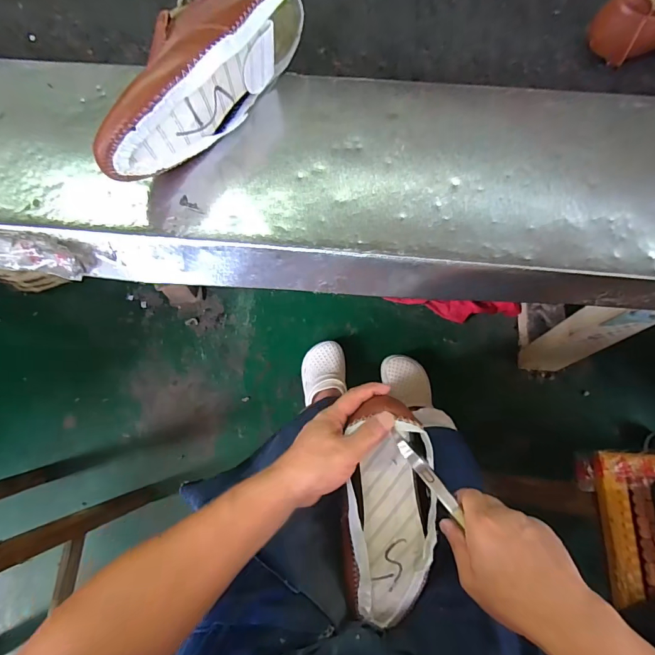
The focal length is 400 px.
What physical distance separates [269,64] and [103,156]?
20.1cm

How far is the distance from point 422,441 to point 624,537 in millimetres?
351

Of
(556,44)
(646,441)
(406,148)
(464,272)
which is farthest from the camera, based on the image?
(646,441)

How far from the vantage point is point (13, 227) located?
0.417 meters

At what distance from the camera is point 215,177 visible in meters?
0.456

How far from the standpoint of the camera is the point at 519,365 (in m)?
1.033

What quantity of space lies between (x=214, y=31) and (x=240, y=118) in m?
0.081

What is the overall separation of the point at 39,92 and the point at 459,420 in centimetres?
105.3

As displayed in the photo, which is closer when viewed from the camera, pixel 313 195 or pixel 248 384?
pixel 313 195

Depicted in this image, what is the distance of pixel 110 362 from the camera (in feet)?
3.561

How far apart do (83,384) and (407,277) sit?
1023mm

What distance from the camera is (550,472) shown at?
1.025 m

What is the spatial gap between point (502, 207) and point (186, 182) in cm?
32.6

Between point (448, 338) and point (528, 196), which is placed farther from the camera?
point (448, 338)

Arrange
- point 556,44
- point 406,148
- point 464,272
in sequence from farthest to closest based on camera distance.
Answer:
point 556,44, point 406,148, point 464,272

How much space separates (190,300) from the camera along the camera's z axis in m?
1.109

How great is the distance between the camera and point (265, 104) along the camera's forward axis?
1.553 ft

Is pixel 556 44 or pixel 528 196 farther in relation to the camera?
pixel 556 44

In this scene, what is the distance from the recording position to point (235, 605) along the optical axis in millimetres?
369

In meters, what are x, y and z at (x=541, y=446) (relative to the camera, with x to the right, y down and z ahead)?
(0.568, 0.320, 1.046)

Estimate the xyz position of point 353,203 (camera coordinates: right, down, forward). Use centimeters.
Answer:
(2.7, -12.4, 41.6)

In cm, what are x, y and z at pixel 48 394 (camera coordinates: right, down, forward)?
(-75.8, 18.3, 105.9)

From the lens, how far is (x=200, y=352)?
3.590 feet
